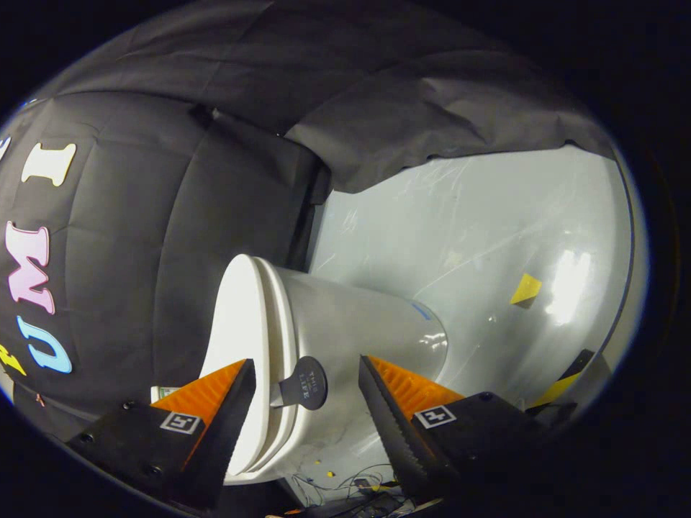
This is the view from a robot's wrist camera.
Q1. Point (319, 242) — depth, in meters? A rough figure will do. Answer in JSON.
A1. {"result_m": 0.79}

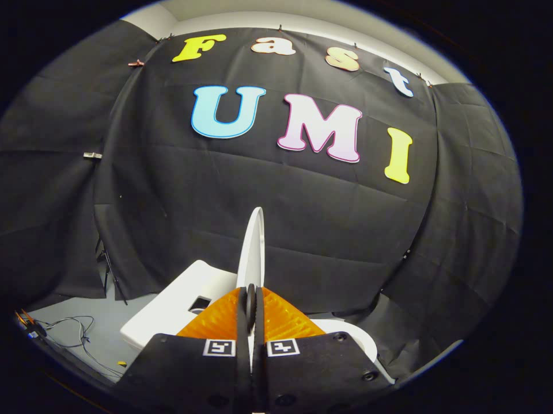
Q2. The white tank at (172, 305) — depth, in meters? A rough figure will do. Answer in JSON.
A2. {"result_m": 0.26}

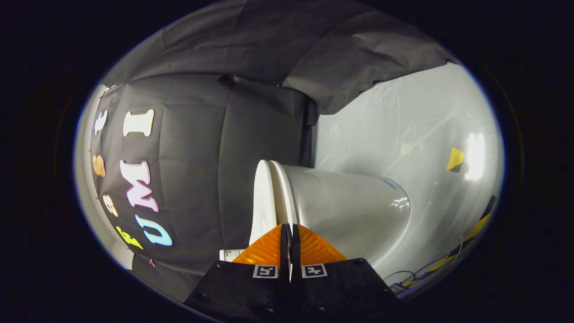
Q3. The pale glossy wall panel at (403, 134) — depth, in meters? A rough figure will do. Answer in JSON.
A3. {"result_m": 0.28}

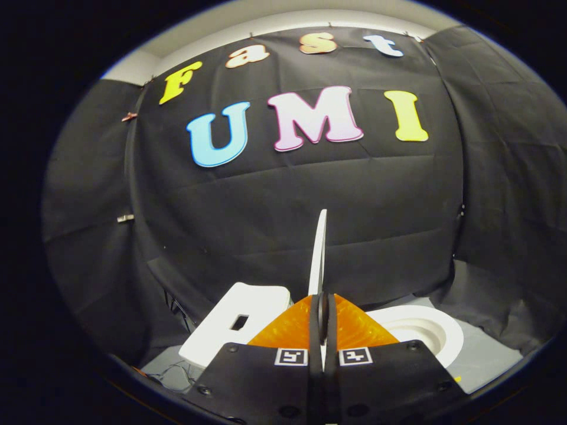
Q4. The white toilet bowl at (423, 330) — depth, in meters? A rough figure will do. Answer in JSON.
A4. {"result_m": 0.32}

